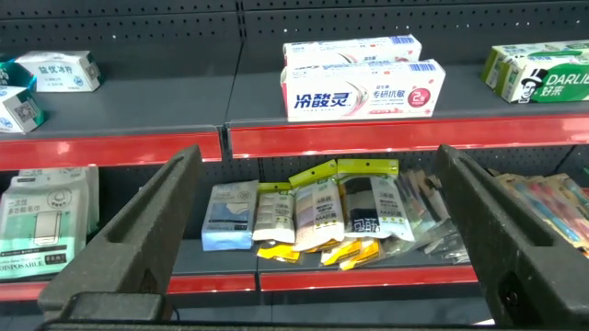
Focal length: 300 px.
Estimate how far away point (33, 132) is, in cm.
37.9
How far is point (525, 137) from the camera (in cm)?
40.4
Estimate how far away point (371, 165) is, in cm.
79.0
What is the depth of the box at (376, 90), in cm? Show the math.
True size ≈ 18.1 cm
Endpoints: (284, 93), (440, 88)
Size in pixels = sqrt((440 - 284)^2 + (93 - 88)^2) = 156 px
Distance from the camera = focal length * true size / size in pixels = 300 * 18.1 / 156 = 34.8 cm
